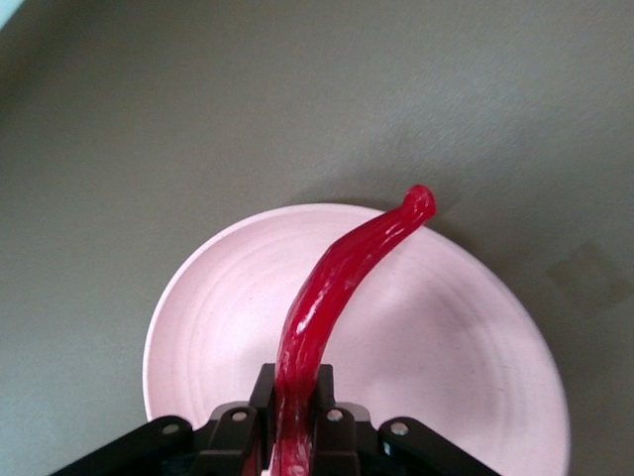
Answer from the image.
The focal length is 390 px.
Input: Of the two, the point at (390,216) and the point at (399,303), which is closest to the camera?
(A) the point at (399,303)
(B) the point at (390,216)
Output: (B)
Input: What's the range from the camera to the point at (613,381)?
(A) 2.8 inches
(B) 4.3 inches
(C) 6.6 inches
(D) 1.8 inches
Output: (C)
Input: Can you tell how far the point at (481,100) is from the camera?
(A) 6.6 inches
(B) 12.7 inches
Output: (A)
Input: Using depth, how far is the point at (399,303) from the point at (613,381)?
(A) 8.0 inches
(B) 3.9 inches
(C) 1.9 inches
Output: (B)
Input: i need the depth for the point at (538,35)
(A) 11.2 inches
(B) 36.6 inches
(C) 6.2 inches
(D) 20.2 inches
Output: (C)
Input: Determine the distance from the point at (481,100) to the point at (558,30).
(A) 3.0 inches
(B) 0.7 inches
(C) 1.5 inches
(D) 6.1 inches
Output: (C)
